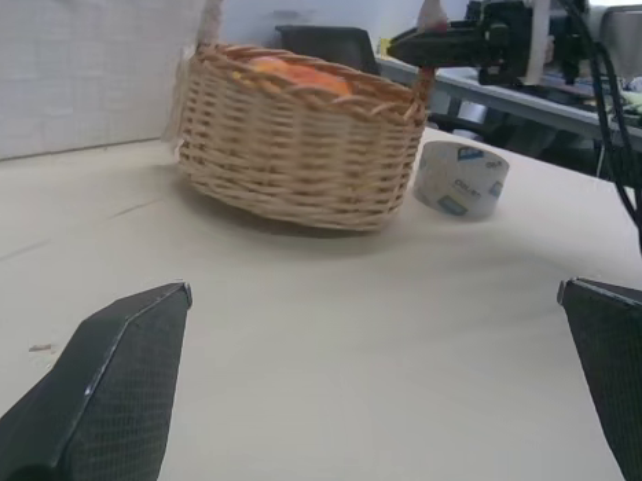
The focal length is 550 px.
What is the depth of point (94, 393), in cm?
6.3
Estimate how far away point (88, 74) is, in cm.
48.1
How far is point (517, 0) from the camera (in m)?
0.380
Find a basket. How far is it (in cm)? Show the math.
Location: (294, 149)
Edge pixels: (194, 53), (422, 127)
Apparent size = √((422 - 194)² + (127 - 53)²) = 240 px
Actual size ≈ 18.1 cm
Distance = focal length × actual size / apparent size = 550 × 18.1 / 240 = 41.5 cm
